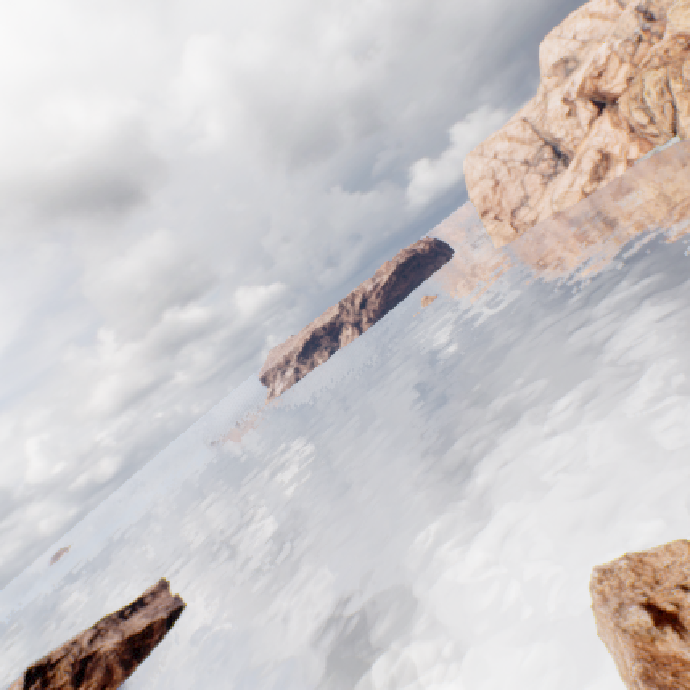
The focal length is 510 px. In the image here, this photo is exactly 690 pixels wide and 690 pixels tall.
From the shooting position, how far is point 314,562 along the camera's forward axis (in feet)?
207

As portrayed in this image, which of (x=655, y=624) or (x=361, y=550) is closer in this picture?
(x=655, y=624)

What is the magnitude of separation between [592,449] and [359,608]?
25390 millimetres

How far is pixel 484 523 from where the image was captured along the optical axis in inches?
1838

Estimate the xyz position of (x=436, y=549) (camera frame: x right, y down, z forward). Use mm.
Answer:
(8284, 18632, 48402)

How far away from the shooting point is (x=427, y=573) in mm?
46360

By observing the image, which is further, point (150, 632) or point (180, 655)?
point (150, 632)

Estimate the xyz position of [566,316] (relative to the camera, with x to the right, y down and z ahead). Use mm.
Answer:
(31133, -4244, 74075)

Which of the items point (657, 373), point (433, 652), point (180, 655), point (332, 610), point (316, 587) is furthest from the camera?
point (180, 655)

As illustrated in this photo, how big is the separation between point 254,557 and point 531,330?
53821 millimetres

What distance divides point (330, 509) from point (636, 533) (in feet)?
149

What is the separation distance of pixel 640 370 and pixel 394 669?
34.3m

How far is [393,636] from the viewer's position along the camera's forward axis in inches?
1674

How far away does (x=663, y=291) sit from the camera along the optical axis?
60405mm

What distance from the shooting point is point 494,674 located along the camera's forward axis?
3319cm

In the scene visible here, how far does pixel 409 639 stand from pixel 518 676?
10.9 meters

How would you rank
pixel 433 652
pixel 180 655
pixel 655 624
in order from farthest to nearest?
pixel 180 655 → pixel 433 652 → pixel 655 624

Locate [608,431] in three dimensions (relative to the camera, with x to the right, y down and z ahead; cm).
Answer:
(2260, 738, 4578)

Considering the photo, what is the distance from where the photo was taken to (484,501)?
49.6 metres

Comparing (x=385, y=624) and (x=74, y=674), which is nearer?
(x=385, y=624)

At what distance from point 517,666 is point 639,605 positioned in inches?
345

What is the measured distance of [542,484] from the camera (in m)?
45.8

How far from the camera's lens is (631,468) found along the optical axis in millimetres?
40219
